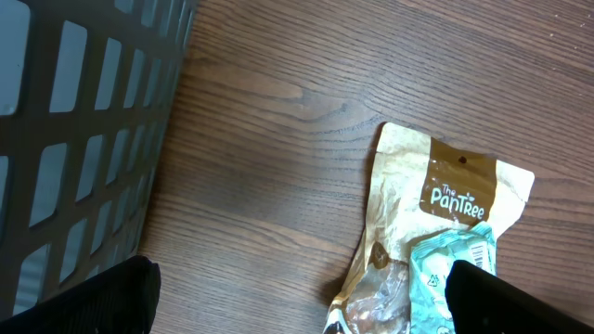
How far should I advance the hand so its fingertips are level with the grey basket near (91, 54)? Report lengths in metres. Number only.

0.042

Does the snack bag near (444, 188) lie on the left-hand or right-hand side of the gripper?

right

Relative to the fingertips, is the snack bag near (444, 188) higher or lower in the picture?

higher

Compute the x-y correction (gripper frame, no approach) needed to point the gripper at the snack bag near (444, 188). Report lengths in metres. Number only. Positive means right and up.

0.120, -0.052

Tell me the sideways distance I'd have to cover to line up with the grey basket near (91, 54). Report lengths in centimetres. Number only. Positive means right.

-7.3

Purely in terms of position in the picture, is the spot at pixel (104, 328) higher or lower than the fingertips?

lower

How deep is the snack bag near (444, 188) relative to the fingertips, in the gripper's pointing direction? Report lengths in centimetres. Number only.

14.5

